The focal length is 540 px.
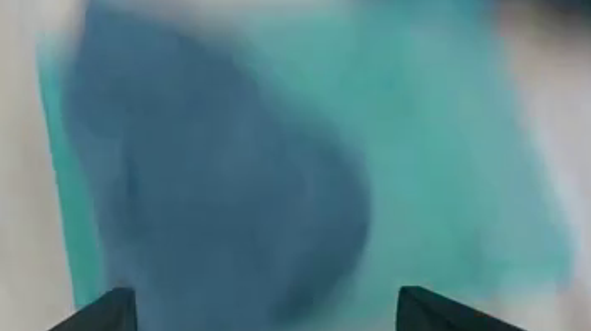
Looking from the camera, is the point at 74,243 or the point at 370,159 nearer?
the point at 74,243

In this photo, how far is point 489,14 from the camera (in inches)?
16.71

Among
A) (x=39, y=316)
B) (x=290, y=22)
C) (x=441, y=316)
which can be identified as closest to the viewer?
(x=441, y=316)

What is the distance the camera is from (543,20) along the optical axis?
1.414ft

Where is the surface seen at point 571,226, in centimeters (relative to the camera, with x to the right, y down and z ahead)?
(17.6, 4.1, 37.8)

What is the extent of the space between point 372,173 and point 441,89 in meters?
0.08

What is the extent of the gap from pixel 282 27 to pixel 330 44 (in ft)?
0.12

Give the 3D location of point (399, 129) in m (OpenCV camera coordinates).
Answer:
(0.067, -0.023, 0.379)

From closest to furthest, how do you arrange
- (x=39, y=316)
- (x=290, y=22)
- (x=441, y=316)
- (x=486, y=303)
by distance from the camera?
(x=441, y=316), (x=39, y=316), (x=486, y=303), (x=290, y=22)

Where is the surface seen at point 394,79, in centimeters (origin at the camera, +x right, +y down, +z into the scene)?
(6.5, -5.8, 39.1)

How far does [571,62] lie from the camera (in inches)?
16.64

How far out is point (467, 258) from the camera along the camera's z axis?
1.168 feet

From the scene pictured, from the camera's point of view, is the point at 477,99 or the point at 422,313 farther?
the point at 477,99

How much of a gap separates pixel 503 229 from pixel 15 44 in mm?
343

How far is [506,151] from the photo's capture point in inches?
15.28

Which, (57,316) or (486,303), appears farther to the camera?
(486,303)

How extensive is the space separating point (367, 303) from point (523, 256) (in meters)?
0.11

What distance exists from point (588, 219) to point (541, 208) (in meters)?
0.03

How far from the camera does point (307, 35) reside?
391mm

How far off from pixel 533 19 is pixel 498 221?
0.521ft

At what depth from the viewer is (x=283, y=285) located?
324 mm

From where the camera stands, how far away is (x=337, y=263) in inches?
13.30

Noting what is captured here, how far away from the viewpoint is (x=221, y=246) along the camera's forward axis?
1.060ft
